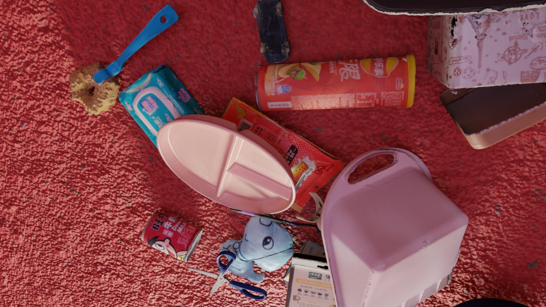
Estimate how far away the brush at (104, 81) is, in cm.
61.8
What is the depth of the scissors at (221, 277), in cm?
74.4
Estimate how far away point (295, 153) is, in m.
0.59
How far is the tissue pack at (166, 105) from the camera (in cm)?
63.8
